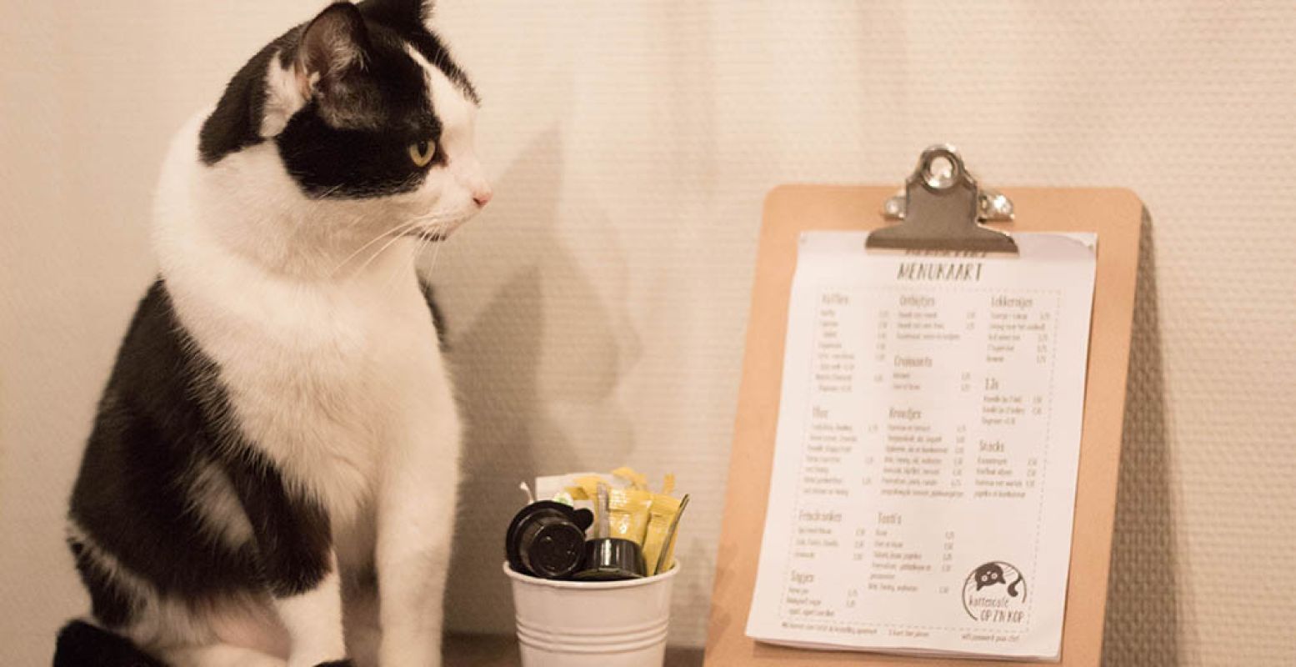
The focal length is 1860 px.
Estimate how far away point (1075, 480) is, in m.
0.900
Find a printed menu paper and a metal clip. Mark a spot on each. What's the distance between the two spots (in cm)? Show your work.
Printed menu paper: at (926, 450), depth ≈ 92.4 cm
Metal clip: at (943, 210), depth ≈ 94.7 cm
Gap across the image ≈ 12.1 cm
Depth gap = 94.7 − 92.4 = 2.3 cm
Total distance = √(gap across the image² + depth gap²) = √(12.1² + 2.3²) = 12.3 cm
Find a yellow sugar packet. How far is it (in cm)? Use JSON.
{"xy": [660, 532], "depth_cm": 89.0}
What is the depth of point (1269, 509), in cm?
94.0
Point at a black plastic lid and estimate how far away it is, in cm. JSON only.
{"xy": [547, 540], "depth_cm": 86.7}
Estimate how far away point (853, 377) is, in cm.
94.3
